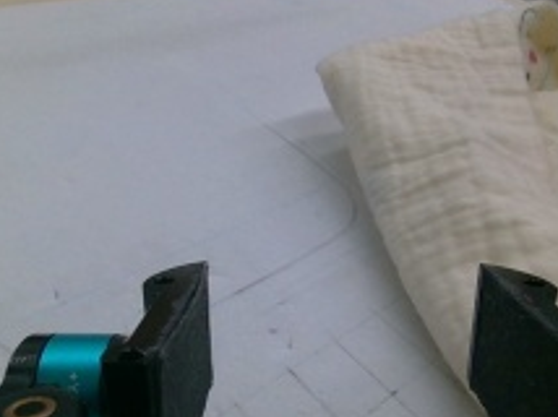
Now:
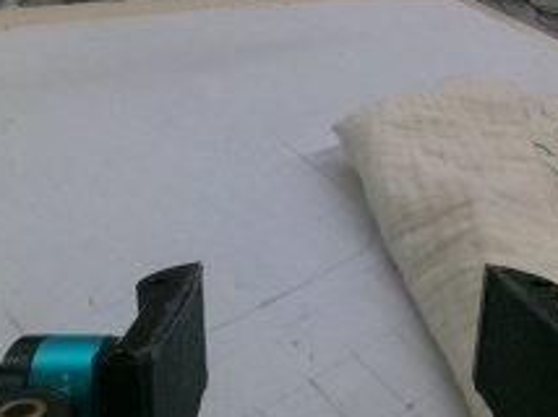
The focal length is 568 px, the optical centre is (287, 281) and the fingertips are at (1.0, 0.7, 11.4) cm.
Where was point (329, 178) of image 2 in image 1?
[309, 156]
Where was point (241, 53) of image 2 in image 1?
[217, 31]
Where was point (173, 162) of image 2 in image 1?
[144, 146]
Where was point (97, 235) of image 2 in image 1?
[64, 225]
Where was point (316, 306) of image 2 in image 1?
[296, 291]
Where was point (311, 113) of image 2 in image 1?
[289, 89]
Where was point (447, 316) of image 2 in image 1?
[437, 296]
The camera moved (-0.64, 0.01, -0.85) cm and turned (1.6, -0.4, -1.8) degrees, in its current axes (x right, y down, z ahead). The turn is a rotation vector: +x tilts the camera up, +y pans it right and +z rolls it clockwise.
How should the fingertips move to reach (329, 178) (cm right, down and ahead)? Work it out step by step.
Match in image 1: (309, 156)
Lens distortion: small
Without the rotation = (309, 156) rotated by (-1.6, 0.4, 1.8) degrees = (316, 173)
Disparity in x = 316 − 329 = -13 px
Pixels from centre = 316 − 287 = 29 px
Depth = (focal length × move right − pixels from centre × move ahead) / disparity = (568 × (-0.64) − 29 × (-0.85)) / (-13) = (-363.52 − (-24.65)) / (-13) = -338.87 / (-13) = 26.1 cm
Right of the camera = (x − centre x) × depth / focal length = (329 − 287) × 26.1 / 568 = 1.9 cm
Down from the camera = (y − centre y) × depth / focal length = (178 − 281) × 26.1 / 568 = -4.7 cm
Offset = (right, down, depth) − fingertips = (1.9, -4.7, 26.1) − (1.0, 0.7, 11.4) = (0.9, -5.4, 14.7) cm
Between the fingers? no
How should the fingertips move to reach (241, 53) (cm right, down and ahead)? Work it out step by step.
Match in image 1: (217, 31)
Lens distortion: small
Without the rotation = (217, 31) rotated by (-1.6, 0.4, 1.8) degrees = (229, 48)
Disparity in x = 229 − 241 = -12 px
Pixels from centre = 229 − 287 = -58 px
Depth = (focal length × move right − pixels from centre × move ahead) / disparity = (568 × (-0.64) − (-58) × (-0.85)) / (-12) = (-363.52 − 49.3) / (-12) = -412.82 / (-12) = 34.4 cm
Right of the camera = (x − centre x) × depth / focal length = (241 − 287) × 34.4 / 568 = -2.8 cm
Down from the camera = (y − centre y) × depth / focal length = (53 − 281) × 34.4 / 568 = -13.8 cm
Offset = (right, down, depth) − fingertips = (-2.8, -13.8, 34.4) − (1.0, 0.7, 11.4) = (-3.8, -14.5, 23.0) cm
Between the fingers? no
